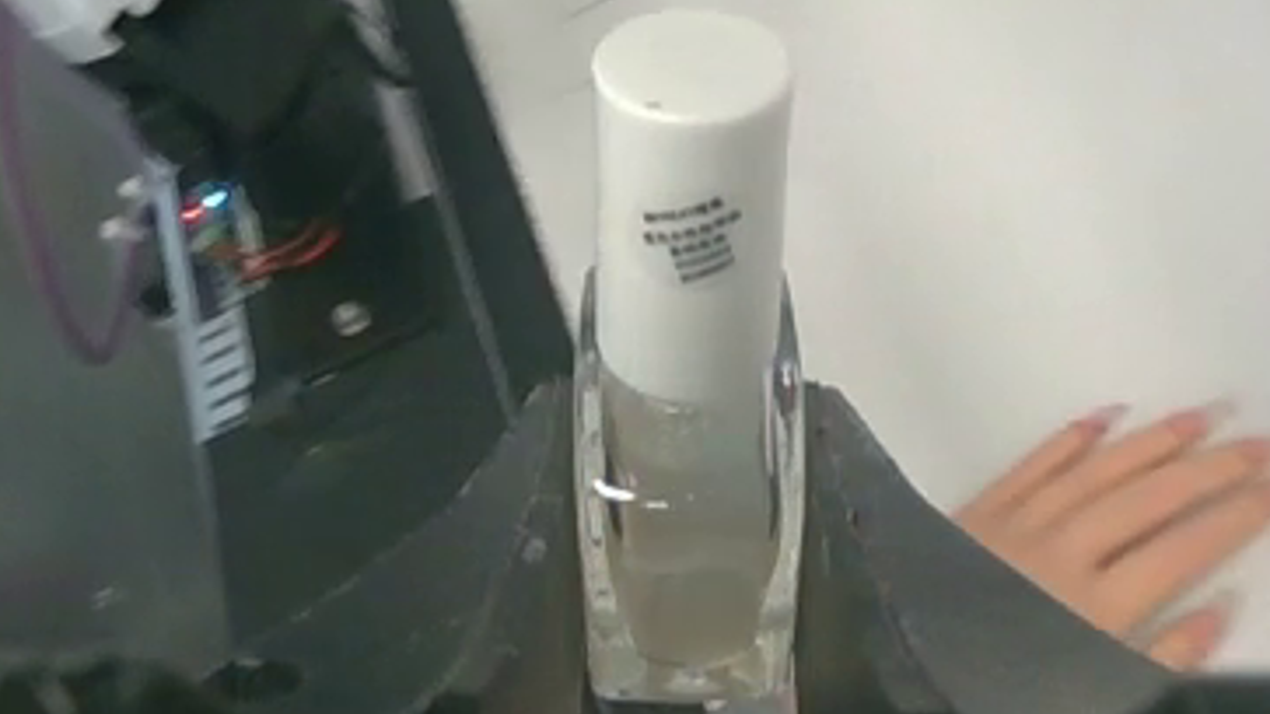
the white cap_width:
0.015 m
length of the white cap:
0.033 m
the white cap range from camera:
0.103 m
